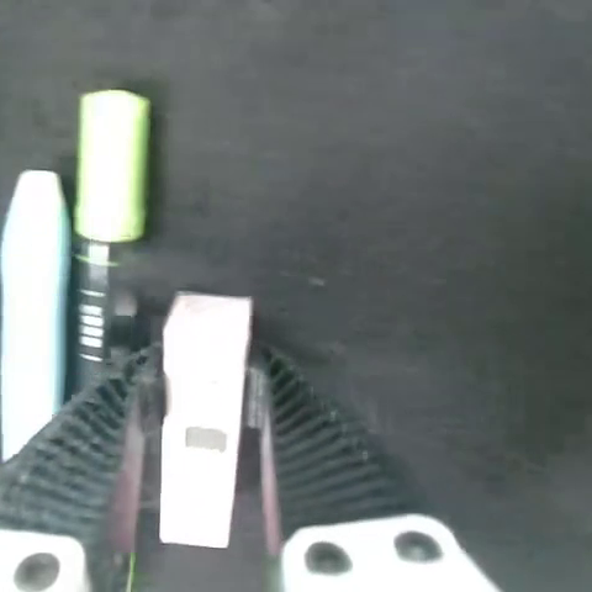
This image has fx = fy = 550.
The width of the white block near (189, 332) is 0.7 inches.
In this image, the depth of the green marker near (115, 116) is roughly 4.0 inches.
